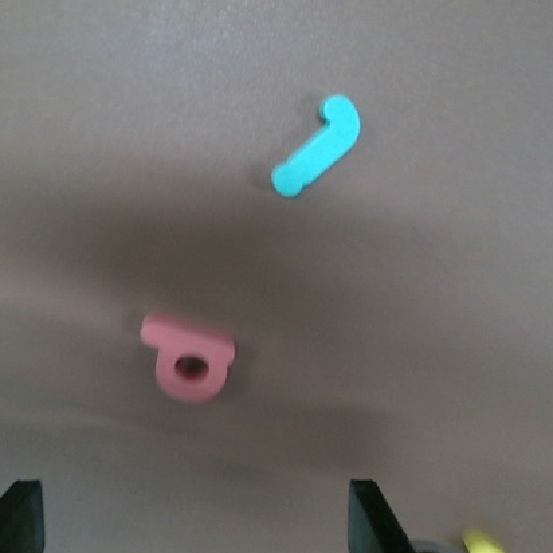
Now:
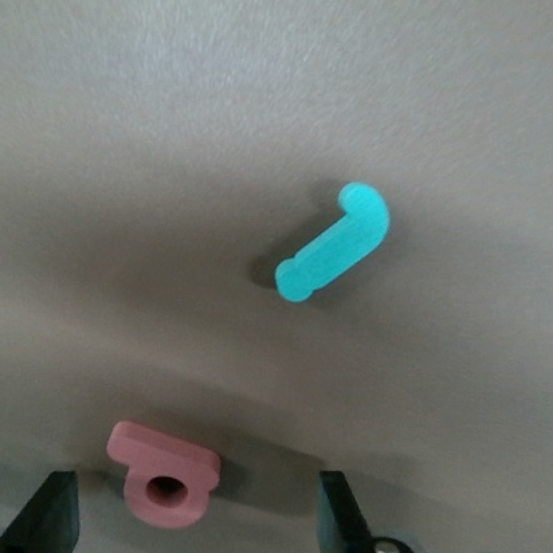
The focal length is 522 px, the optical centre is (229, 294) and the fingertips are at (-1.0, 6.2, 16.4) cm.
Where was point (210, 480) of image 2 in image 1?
[227, 356]
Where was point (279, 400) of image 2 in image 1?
[281, 284]
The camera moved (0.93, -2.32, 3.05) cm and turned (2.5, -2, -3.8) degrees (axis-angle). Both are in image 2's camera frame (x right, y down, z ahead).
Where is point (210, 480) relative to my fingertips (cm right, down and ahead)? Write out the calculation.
In image 1: (227, 356)
Lens distortion: small
Without the rotation = (227, 356) rotated by (-2.5, 2, 3.8) degrees = (240, 380)
Parallax in y = 380 - 480 = -100 px
Pixels from centre = 380 - 294 = 86 px
Depth = (focal length * move down - pixels from centre * move ahead) / parallax = (522 * (-2.32) - 86 * 3.05) / (-100) = (-1211.04 - 262.3) / (-100) = -1473.34 / (-100) = 14.7 cm
Right of the camera = (x - centre x) * depth / focal length = (210 - 229) * 14.7 / 522 = -0.5 cm
Down from the camera = (y - centre y) * depth / focal length = (480 - 294) * 14.7 / 522 = 5.2 cm
Offset = (right, down, depth) - fingertips = (-0.5, 5.2, 14.7) - (-1.0, 6.2, 16.4) = (0.5, -1.0, -1.7) cm
If I closed now, would that point be between the fingertips? maybe
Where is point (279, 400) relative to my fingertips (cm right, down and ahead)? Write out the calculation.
In image 1: (281, 284)
Lens distortion: small
Without the rotation = (281, 284) rotated by (-2.5, 2, 3.8) degrees = (299, 311)
Parallax in y = 311 - 400 = -89 px
Pixels from centre = 311 - 294 = 17 px
Depth = (focal length * move down - pixels from centre * move ahead) / parallax = (522 * (-2.32) - 17 * 3.05) / (-89) = (-1211.04 - 51.85) / (-89) = -1262.89 / (-89) = 14.2 cm
Right of the camera = (x - centre x) * depth / focal length = (279 - 229) * 14.2 / 522 = 1.4 cm
Down from the camera = (y - centre y) * depth / focal length = (400 - 294) * 14.2 / 522 = 2.9 cm
Offset = (right, down, depth) - fingertips = (1.4, 2.9, 14.2) - (-1.0, 6.2, 16.4) = (2.4, -3.3, -2.2) cm
If I closed now, would that point be between the fingertips? no
